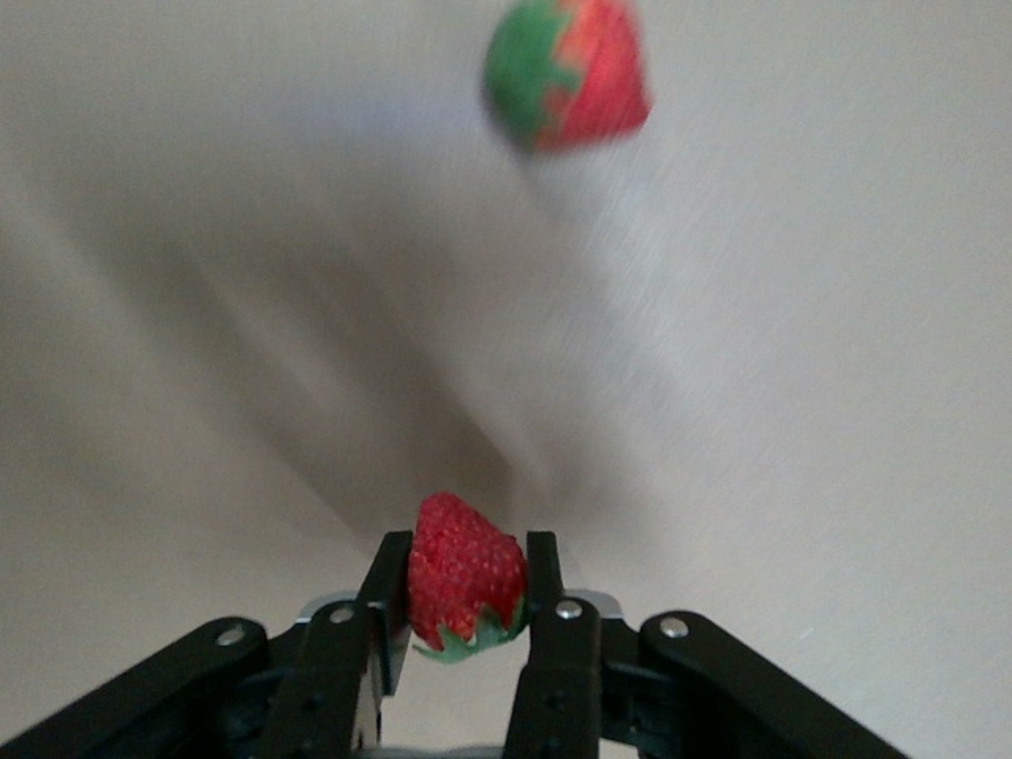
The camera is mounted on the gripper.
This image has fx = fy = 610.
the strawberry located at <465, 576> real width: 2.4 centimetres
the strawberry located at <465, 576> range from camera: 12.2 centimetres
